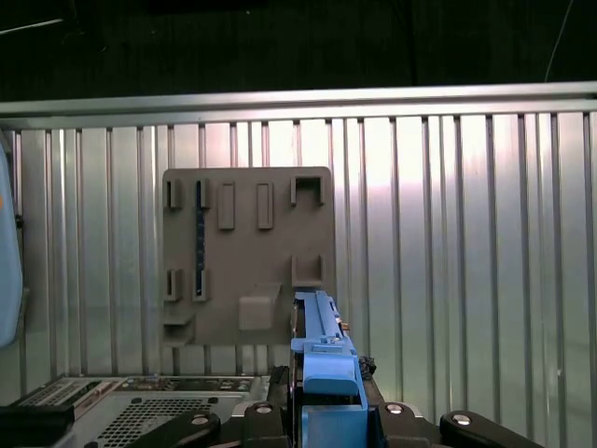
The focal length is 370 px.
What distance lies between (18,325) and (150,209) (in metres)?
0.21

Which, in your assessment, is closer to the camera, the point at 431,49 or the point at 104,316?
the point at 104,316

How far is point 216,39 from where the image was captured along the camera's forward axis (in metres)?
1.25

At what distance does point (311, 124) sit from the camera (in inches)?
18.00

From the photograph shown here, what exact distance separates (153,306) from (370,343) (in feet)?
0.90

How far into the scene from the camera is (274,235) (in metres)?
0.45

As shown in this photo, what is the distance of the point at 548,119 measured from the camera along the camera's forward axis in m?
0.45

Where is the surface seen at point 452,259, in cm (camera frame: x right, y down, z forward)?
(18.9, 3.9, 45.2)

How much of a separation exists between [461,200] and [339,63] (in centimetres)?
95.3

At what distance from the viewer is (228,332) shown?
1.481 feet

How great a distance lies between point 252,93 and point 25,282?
373 mm

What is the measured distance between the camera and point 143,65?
1.26 metres

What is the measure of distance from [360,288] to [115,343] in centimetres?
31.5

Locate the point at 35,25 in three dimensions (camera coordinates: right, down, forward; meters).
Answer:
(-0.834, -0.643, 1.160)

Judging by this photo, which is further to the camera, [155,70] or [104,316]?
[155,70]

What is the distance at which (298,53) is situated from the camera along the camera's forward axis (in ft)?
4.10

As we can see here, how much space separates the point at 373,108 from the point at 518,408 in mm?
410

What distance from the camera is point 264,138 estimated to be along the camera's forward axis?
458 mm

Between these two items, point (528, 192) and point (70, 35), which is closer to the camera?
point (528, 192)

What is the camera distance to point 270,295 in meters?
0.34

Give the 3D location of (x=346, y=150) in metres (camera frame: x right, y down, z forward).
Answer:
(0.059, -0.096, 0.456)
